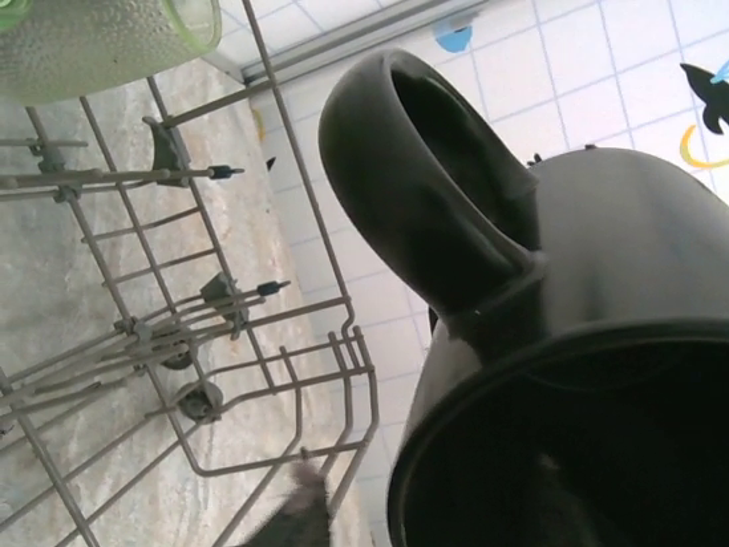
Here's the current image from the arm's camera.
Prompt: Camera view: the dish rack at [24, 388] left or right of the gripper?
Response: left

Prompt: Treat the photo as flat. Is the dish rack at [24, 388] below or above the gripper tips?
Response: above

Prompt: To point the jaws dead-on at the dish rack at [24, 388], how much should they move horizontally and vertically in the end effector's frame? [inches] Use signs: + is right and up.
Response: -8.8, -3.6

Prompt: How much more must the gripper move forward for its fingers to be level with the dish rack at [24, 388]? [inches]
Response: 6.5

